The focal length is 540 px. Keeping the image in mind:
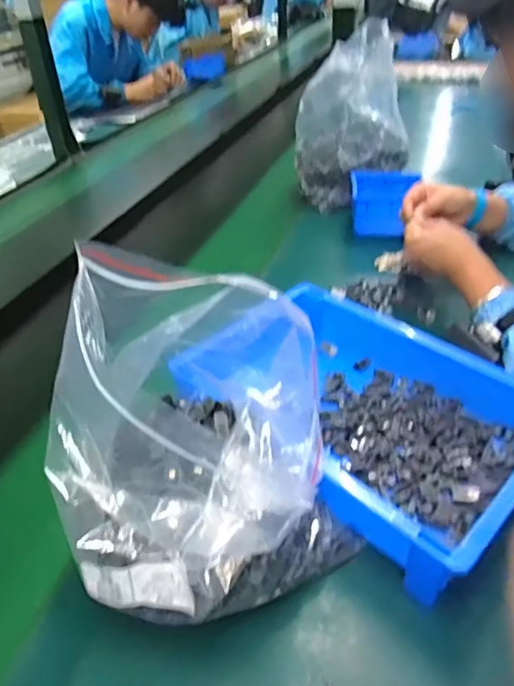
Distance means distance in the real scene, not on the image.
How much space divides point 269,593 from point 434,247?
0.448 meters

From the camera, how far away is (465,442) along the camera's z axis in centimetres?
50.5

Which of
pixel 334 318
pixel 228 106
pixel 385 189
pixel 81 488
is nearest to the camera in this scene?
pixel 81 488

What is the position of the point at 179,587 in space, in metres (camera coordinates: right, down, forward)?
(-0.047, 0.150, 0.337)

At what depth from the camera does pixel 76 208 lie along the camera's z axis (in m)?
1.579

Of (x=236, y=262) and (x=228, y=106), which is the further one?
(x=228, y=106)

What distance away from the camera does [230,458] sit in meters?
0.380

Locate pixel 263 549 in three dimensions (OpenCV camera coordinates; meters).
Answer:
(0.004, 0.127, 0.340)

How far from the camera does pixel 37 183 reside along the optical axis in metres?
1.214

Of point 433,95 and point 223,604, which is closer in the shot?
point 223,604

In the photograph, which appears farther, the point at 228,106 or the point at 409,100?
the point at 228,106

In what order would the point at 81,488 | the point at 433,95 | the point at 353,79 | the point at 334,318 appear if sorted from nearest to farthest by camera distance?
the point at 81,488, the point at 334,318, the point at 353,79, the point at 433,95

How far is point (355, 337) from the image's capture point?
1.980 feet

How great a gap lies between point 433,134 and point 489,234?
1345mm

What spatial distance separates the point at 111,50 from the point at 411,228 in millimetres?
1667

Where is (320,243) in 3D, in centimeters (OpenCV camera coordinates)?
(10.6, -16.6, 90.5)

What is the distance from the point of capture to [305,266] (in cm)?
90.5

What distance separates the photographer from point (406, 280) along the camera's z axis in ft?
2.447

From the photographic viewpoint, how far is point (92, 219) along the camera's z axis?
62.75 inches

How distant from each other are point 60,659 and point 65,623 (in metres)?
0.023

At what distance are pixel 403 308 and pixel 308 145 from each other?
0.434 meters

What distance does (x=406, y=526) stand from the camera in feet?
1.244

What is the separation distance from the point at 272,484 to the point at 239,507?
25mm
